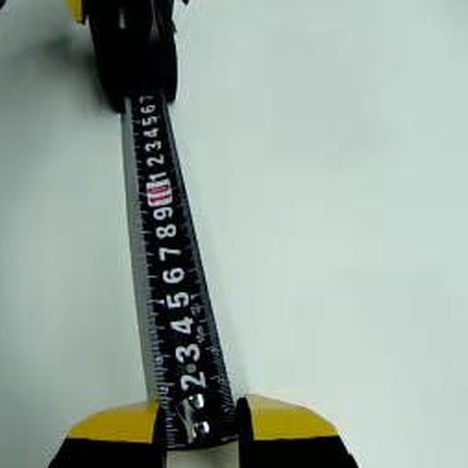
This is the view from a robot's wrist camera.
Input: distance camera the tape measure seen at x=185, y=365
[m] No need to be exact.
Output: 0.13
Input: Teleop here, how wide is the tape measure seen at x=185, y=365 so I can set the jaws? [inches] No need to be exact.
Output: 1
